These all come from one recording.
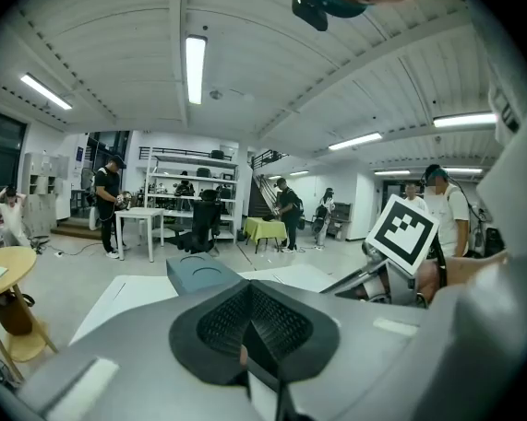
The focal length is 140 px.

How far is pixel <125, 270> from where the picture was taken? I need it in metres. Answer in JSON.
{"result_m": 1.25}
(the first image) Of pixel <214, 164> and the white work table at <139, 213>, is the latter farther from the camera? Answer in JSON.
{"result": false}
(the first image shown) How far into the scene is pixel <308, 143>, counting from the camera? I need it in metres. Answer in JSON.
{"result_m": 3.79}
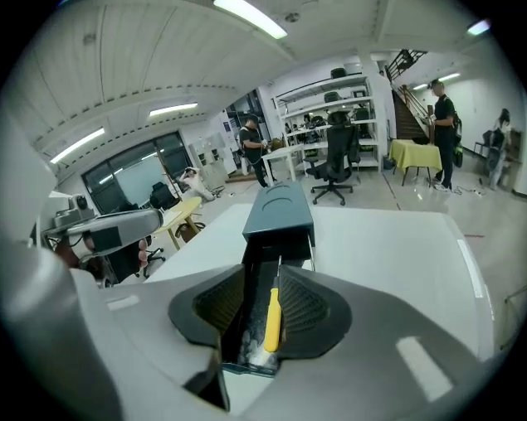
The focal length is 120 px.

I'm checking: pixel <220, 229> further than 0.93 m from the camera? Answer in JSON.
{"result": false}
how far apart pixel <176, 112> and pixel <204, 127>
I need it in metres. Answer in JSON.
{"result_m": 1.41}
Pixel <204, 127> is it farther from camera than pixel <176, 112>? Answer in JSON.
{"result": true}
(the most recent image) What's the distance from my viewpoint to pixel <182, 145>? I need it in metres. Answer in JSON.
{"result_m": 3.89}
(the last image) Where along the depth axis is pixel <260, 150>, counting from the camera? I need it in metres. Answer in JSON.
{"result_m": 2.23}
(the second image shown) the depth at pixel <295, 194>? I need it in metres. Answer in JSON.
{"result_m": 0.34}
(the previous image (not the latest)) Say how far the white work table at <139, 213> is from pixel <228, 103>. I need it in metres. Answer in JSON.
{"result_m": 2.48}
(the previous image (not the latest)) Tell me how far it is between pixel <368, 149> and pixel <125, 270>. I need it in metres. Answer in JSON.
{"result_m": 5.78}
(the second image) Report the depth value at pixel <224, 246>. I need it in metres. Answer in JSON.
{"result_m": 0.36}
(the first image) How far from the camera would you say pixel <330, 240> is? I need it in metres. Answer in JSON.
{"result_m": 4.21}
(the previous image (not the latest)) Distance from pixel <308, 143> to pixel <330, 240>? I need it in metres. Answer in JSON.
{"result_m": 3.03}
